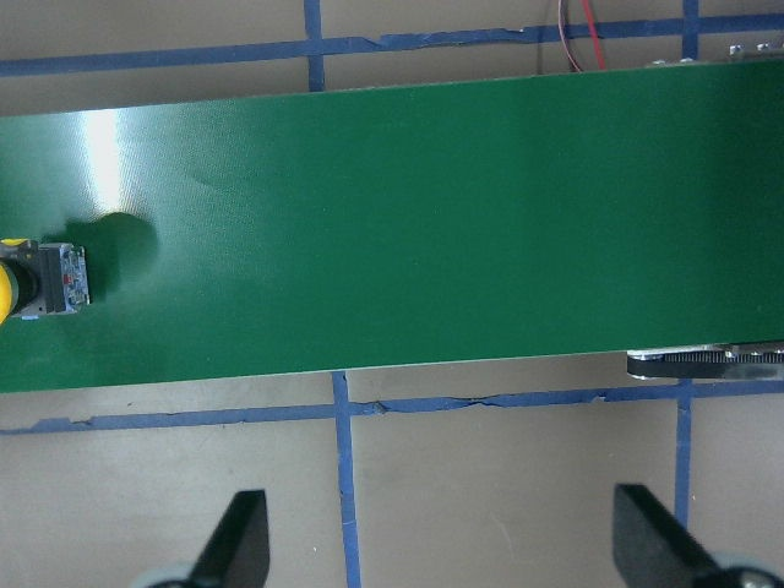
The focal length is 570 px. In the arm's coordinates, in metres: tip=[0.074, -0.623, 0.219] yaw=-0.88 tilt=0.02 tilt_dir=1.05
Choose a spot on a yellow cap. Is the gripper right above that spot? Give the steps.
Yellow cap: at (6, 287)
Spot straight below the gripper: (419, 371)
Offset right in the image ≈ -0.189 m
Offset up in the image ≈ 0.055 m
Image right, in the arm's axes = (cos(yaw), sin(yaw)) = (cos(-0.88), sin(-0.88)) = (0.637, -0.771)
Image up, in the arm's axes = (-sin(yaw), cos(yaw)) = (0.771, 0.637)
Move = offset right * image right + offset up * image up = -0.189 * (0.637, -0.771) + 0.055 * (0.771, 0.637) = (-0.078, 0.181) m
Target = tip + move = (0.074, -0.623) + (-0.078, 0.181) = (-0.004, -0.442) m
Length of the move = sqrt((-0.078)^2 + 0.181^2) = 0.197 m
Lined up (within 0.02 m)? 0.197 >= 0.02, so no
